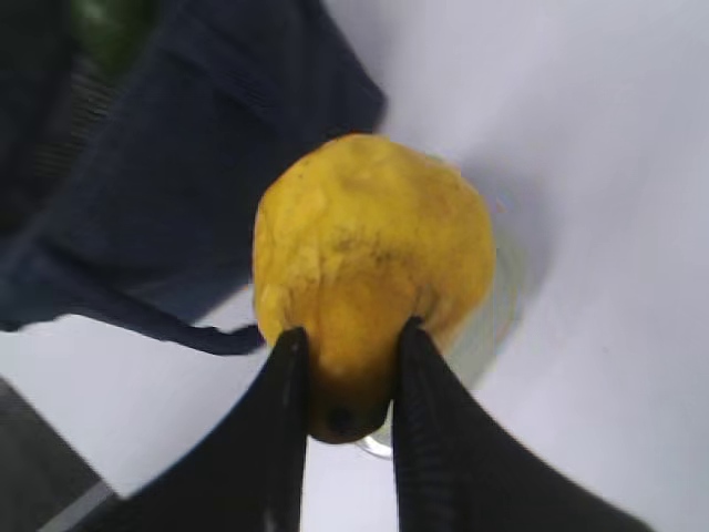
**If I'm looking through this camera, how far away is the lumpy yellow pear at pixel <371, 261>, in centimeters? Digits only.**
11.9

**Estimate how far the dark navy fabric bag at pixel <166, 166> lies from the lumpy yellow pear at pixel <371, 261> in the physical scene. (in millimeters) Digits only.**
135

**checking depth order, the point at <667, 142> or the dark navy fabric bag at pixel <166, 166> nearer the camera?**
dark navy fabric bag at pixel <166, 166>

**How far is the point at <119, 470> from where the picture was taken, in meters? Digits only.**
0.376

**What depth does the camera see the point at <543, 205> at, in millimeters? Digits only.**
343

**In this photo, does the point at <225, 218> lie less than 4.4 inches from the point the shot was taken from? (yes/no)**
No.

